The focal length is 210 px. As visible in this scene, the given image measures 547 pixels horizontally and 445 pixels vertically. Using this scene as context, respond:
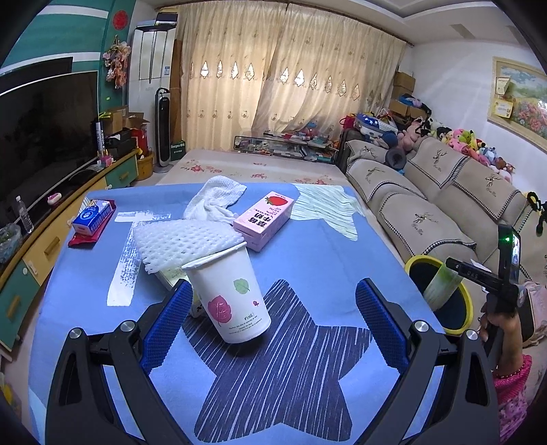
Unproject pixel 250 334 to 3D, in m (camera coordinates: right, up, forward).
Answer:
(-0.020, -0.098, 0.171)

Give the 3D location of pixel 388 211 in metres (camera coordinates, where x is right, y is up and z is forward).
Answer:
(0.819, 0.098, 1.312)

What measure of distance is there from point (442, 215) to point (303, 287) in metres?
1.488

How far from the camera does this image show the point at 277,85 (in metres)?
2.283

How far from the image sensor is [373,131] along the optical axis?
197.8 cm

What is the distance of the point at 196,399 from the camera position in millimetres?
139

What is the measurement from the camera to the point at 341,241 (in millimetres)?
367

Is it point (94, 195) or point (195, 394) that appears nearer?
point (195, 394)

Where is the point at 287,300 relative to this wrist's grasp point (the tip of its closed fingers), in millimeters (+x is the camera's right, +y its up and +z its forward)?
(20, -59, 124)

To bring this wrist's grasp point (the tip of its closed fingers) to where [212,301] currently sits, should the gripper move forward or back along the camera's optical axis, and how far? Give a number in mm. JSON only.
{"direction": "forward", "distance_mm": 32}

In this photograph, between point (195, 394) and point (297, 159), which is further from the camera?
point (297, 159)

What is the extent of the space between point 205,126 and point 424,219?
2668mm

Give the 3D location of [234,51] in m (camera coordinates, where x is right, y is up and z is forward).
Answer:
(-0.475, 2.185, 1.944)

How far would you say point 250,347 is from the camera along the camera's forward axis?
196mm

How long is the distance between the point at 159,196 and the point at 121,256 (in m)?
0.155

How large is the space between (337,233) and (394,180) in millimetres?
1479

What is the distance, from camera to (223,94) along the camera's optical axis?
2291mm

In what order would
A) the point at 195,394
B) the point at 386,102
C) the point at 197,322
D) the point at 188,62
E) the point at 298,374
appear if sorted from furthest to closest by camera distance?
the point at 386,102, the point at 188,62, the point at 197,322, the point at 298,374, the point at 195,394

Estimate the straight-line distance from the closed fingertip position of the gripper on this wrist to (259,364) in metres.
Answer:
0.119

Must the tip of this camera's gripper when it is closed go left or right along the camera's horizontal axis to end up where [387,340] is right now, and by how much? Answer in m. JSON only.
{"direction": "right", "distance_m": 0.050}

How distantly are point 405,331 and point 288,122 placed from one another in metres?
2.897

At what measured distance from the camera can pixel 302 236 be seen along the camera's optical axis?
36.5cm

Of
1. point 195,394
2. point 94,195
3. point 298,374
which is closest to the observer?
point 195,394

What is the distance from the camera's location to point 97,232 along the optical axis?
0.917ft

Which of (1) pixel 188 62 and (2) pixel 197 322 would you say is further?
(1) pixel 188 62

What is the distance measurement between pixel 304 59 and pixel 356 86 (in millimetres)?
773

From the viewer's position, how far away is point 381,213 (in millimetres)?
1397
